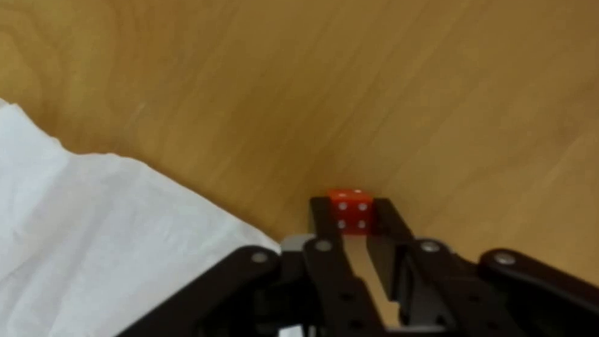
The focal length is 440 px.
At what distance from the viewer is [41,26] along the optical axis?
0.524ft

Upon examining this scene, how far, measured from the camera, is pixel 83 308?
17.1 centimetres

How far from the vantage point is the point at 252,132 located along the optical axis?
173 mm

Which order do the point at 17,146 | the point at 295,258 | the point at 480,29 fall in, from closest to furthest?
the point at 295,258 < the point at 17,146 < the point at 480,29

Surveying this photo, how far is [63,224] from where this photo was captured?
16.6cm

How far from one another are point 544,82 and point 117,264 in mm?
180

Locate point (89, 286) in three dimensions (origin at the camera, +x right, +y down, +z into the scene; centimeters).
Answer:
(-8.4, 4.7, 17.0)

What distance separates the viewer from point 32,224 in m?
0.16

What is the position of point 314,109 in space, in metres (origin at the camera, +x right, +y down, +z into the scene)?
(0.006, -0.023, 0.173)

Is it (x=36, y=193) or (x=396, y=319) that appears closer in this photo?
(x=36, y=193)

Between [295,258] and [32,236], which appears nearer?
[295,258]

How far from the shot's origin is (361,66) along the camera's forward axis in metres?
0.17

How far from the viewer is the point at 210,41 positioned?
0.17m

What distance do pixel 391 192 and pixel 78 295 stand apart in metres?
0.13

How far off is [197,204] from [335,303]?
0.09 m

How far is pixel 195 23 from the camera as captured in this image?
16.5 centimetres

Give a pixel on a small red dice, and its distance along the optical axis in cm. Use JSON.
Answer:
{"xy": [353, 215], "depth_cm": 16.8}

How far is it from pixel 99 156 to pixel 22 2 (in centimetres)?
6.3
